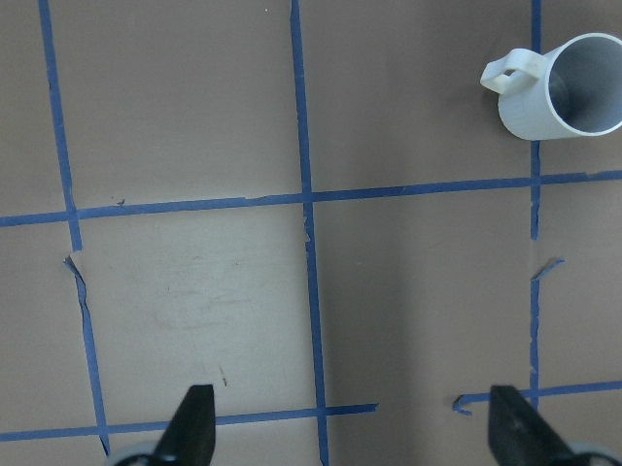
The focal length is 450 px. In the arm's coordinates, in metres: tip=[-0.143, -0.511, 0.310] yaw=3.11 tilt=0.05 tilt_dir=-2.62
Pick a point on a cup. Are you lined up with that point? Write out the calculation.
Cup: pixel (558, 94)
Going straight down, the gripper lands at: (314, 264)
Offset right in the picture ≈ 0.251 m
Offset up in the picture ≈ 0.168 m
Picture right, in the arm's axes = (cos(yaw), sin(yaw)) = (cos(3.11), sin(3.11)) = (-1.000, 0.032)
Picture up, in the arm's axes = (-sin(yaw), cos(yaw)) = (-0.032, -1.000)
Move = offset right × picture right + offset up × picture up = 0.251 × (-1.000, 0.032) + 0.168 × (-0.032, -1.000) = (-0.256, -0.160) m
Goal = tip + move = (-0.143, -0.511) + (-0.256, -0.160) = (-0.399, -0.671) m
Length of the move = √((-0.256)² + (-0.160)²) = 0.302 m
Lined up (within 0.02 m)? 0.302 ≥ 0.02, so no
